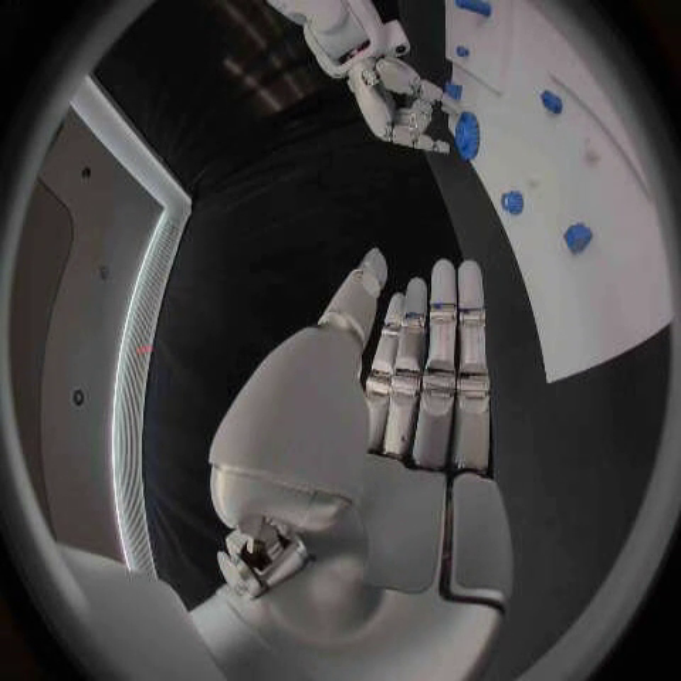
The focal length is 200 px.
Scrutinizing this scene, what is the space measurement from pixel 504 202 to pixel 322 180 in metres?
1.055

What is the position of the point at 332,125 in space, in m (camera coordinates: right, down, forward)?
(-0.089, -1.330, 1.156)

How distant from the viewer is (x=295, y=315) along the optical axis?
0.769m

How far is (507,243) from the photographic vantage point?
192 mm

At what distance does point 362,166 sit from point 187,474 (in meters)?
1.530

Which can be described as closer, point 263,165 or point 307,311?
point 307,311

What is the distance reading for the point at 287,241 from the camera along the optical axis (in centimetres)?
89.4

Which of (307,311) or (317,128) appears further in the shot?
(317,128)

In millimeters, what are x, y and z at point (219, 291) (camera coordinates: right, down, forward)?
(-661, -206, 893)

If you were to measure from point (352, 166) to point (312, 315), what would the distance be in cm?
77.0

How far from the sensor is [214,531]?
522mm

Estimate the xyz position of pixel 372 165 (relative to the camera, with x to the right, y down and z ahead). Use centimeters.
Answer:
(16.0, -79.0, 92.5)

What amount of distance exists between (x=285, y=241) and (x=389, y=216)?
0.506m

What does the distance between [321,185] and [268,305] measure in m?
0.630

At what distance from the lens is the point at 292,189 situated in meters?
1.009

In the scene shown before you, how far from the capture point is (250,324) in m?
0.798

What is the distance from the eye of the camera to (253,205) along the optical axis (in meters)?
1.064

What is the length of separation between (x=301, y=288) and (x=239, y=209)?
31.86 inches

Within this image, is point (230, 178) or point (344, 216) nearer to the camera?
point (344, 216)

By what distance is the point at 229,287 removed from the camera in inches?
34.91

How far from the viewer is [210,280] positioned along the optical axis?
3.069ft
